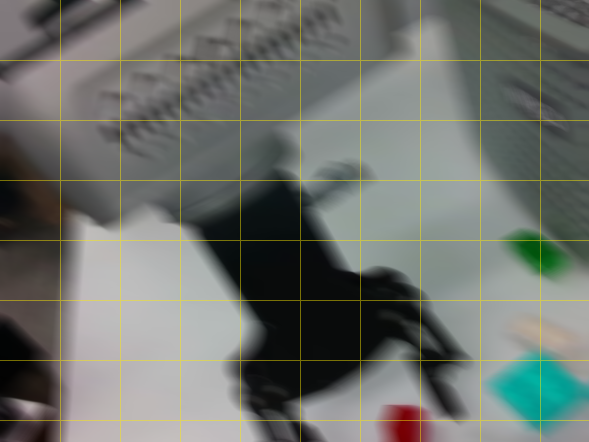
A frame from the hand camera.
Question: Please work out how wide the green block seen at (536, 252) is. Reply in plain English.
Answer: Something like 0.018 m.

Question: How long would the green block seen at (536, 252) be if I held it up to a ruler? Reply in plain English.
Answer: It's 0.032 m long.

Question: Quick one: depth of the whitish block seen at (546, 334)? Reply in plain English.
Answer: It's 0.329 m away.

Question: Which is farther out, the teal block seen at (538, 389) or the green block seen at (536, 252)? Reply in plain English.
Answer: The green block is deeper.

